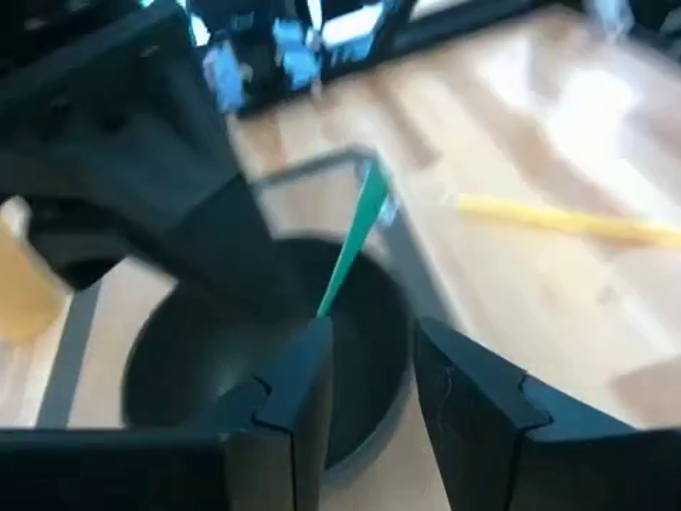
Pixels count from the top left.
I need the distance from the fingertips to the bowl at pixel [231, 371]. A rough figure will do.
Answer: 20 centimeters
